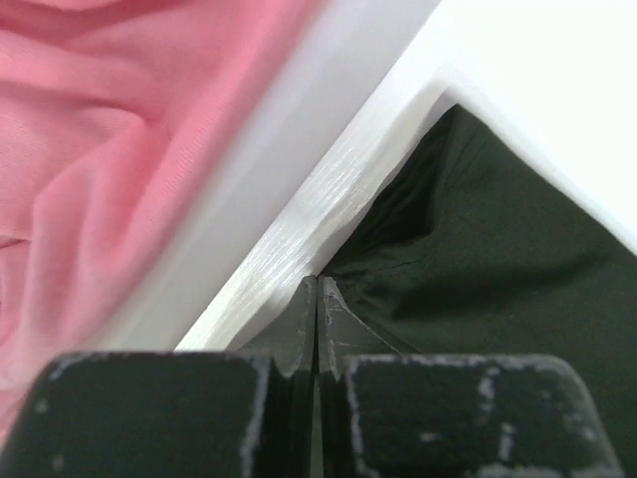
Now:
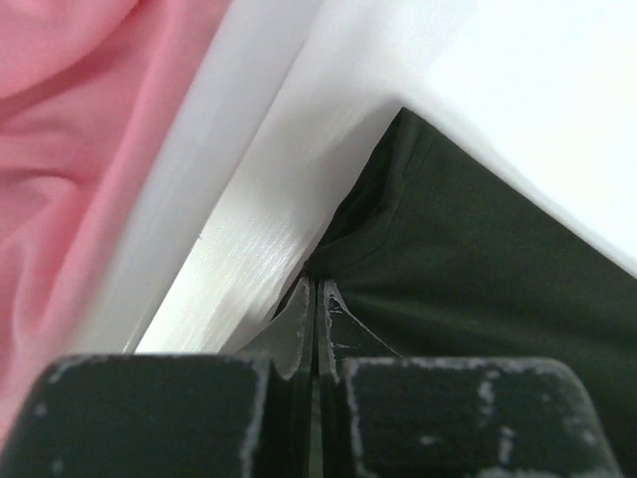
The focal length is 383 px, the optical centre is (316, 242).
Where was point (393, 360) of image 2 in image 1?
on the gripper
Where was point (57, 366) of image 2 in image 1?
on the gripper
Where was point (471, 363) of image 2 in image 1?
on the gripper
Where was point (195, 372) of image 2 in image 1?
on the gripper
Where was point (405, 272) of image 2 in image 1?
[444, 264]
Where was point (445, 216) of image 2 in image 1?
[488, 210]
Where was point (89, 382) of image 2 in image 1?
on the gripper
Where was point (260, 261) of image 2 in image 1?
[291, 243]
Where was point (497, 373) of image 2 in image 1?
on the gripper
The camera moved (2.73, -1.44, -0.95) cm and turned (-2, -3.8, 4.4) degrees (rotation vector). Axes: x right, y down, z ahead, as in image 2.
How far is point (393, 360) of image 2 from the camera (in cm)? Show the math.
In image 1: it moves with the camera, so can't triangulate
Estimated depth ≈ 3.2 cm
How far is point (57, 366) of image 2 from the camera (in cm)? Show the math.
In image 1: it moves with the camera, so can't triangulate
Estimated depth ≈ 3.2 cm
